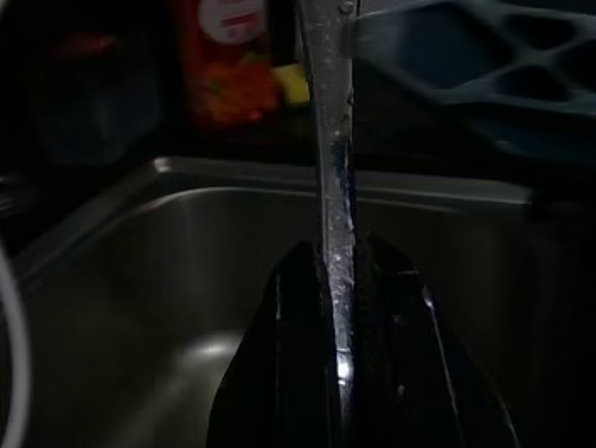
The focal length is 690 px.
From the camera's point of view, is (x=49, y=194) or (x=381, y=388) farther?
(x=49, y=194)

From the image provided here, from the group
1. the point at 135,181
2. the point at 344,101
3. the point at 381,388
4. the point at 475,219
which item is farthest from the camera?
the point at 135,181

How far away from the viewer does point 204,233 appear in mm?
625

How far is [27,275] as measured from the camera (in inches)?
19.86

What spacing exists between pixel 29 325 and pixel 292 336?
1.522 ft

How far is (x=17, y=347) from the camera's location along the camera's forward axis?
18.68 inches

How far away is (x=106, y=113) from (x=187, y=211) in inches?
4.61

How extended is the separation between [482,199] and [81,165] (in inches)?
13.81

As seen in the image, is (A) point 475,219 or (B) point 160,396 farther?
(B) point 160,396

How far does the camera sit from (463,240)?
1.813 ft

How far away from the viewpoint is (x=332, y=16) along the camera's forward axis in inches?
4.34

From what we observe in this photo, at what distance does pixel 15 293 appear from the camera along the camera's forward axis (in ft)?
1.57

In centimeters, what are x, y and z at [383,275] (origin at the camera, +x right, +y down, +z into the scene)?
(1.1, 0.6, 8.9)

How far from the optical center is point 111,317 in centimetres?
58.0

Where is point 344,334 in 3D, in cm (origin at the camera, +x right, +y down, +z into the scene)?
(0.6, 1.4, 8.9)

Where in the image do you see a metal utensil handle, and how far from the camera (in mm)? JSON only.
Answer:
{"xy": [325, 14], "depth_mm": 111}

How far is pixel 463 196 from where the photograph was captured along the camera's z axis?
1.813 feet
